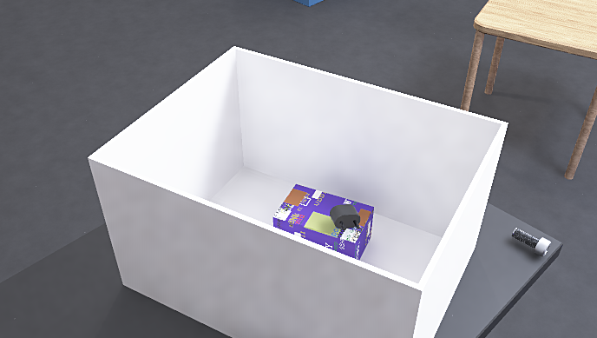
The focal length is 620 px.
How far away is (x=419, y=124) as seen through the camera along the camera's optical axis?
0.816 m

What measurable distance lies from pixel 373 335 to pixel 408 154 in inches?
11.97

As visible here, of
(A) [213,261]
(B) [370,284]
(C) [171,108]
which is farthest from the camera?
(C) [171,108]

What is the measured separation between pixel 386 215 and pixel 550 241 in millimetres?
235

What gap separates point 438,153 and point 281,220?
23.0 centimetres

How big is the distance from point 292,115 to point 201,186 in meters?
0.174

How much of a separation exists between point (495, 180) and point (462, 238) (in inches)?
54.71

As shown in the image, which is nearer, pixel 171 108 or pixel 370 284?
pixel 370 284

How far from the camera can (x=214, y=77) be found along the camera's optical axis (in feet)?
2.873

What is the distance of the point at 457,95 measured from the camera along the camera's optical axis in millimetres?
2427

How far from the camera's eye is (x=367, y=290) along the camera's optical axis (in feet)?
1.940

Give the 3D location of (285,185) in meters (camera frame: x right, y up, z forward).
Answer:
(-0.020, -0.027, 0.999)

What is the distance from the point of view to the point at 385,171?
0.890 meters

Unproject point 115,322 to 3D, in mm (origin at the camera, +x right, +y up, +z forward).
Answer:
(-235, -198, 794)

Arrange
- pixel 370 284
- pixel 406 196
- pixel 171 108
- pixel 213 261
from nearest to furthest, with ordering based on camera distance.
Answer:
pixel 370 284, pixel 213 261, pixel 171 108, pixel 406 196

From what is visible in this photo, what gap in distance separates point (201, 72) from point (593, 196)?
5.122 feet

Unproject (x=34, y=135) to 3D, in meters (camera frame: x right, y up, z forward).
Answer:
(-0.943, 0.121, 2.220)

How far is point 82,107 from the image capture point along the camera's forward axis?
2.358 m

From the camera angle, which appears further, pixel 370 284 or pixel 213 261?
pixel 213 261

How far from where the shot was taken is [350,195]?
0.954 meters

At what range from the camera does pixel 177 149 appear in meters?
0.848

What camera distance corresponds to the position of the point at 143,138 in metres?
0.774
